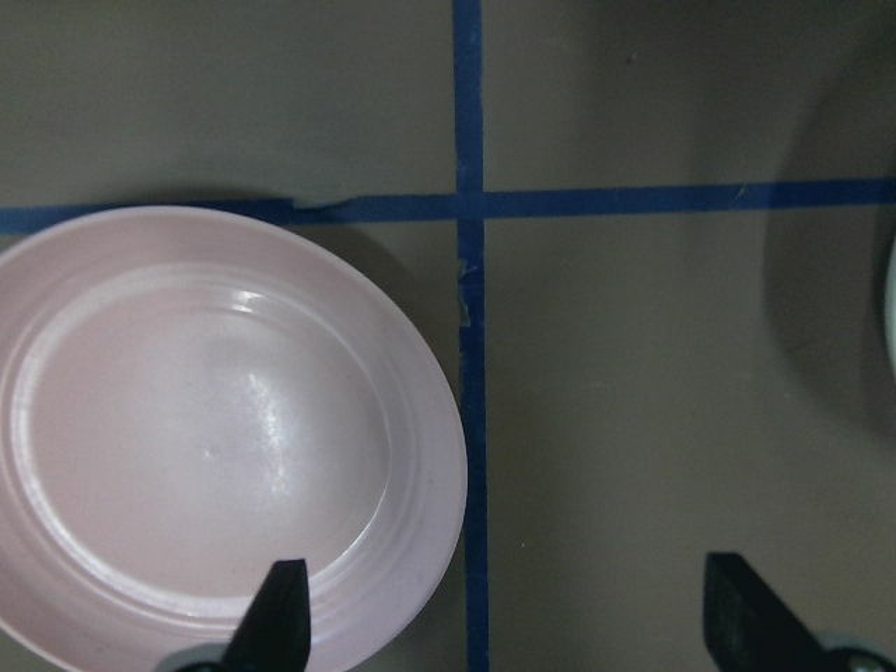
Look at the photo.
Operator: How far left/right must the TCP travel to sit in line with the plate seen at [221, 406], in cm?
Robot: left 10.5 cm
Operator: How far ahead, along the approach direction, is the plate seen at [221, 406] from the gripper fingers, in cm?
Robot: 10.2 cm
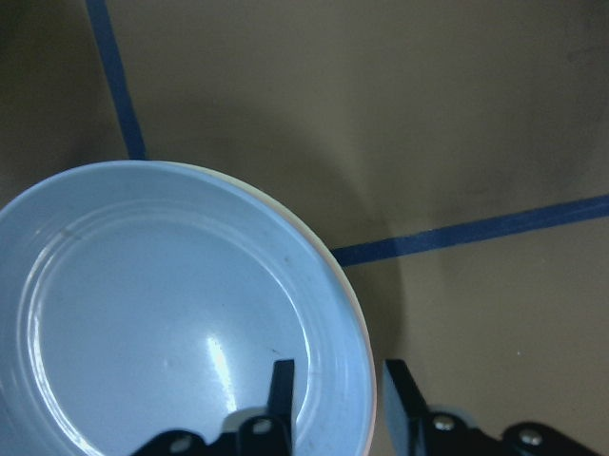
Operator: How far left/right must the TCP travel to sit in line with the plate seen at [159, 282], in cm?
Robot: left 8.7 cm
Operator: How far ahead, along the approach direction, is the plate seen at [159, 282] from the gripper fingers, in cm?
Robot: 6.8 cm
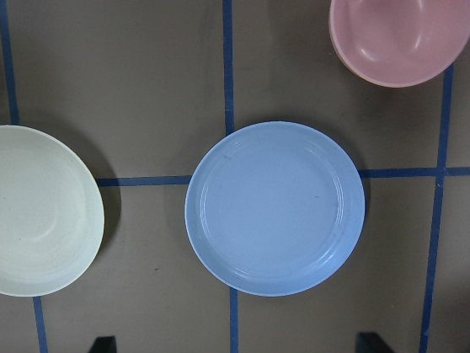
Operator: How far left/right must the TCP travel to sit in line with the pink plate seen at [394, 42], in cm?
Robot: right 18.9 cm
Operator: How far ahead, along the approach direction, is the pink plate seen at [394, 42] from the gripper fingers, in cm?
Robot: 27.9 cm
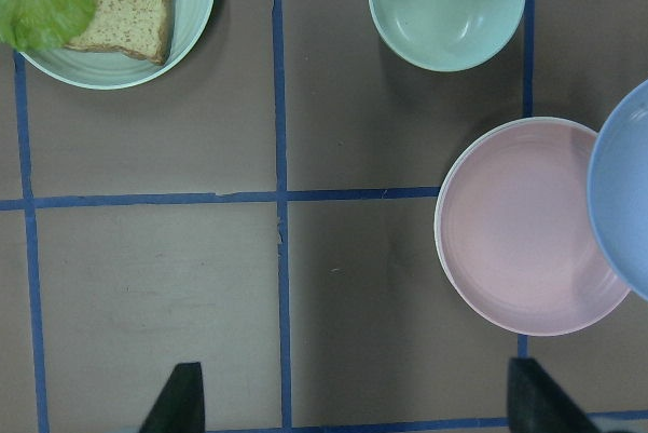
Operator: How far left/right must the TCP travel to sit in line with the plate seen at [520, 254], in cm?
Robot: right 19.0 cm
Operator: How far ahead, along the approach direction, is the plate seen at [520, 254] from the gripper fingers, in cm?
Robot: 33.5 cm
